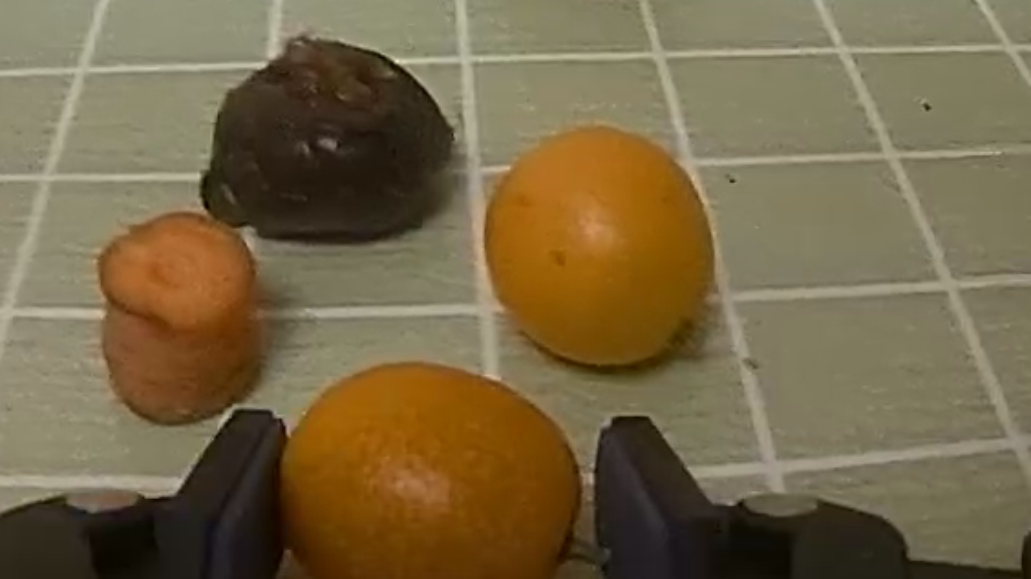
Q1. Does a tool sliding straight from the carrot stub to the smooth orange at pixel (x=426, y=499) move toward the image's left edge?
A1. no

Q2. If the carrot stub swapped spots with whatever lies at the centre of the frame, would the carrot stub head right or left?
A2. right

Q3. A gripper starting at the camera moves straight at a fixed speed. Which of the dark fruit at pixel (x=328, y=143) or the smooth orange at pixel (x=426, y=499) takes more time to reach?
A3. the dark fruit

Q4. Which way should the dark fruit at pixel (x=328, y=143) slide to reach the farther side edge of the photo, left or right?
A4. right

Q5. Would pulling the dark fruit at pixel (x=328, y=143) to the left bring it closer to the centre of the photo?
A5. no

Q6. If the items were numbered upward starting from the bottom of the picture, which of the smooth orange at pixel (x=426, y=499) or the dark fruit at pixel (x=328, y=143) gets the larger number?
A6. the dark fruit

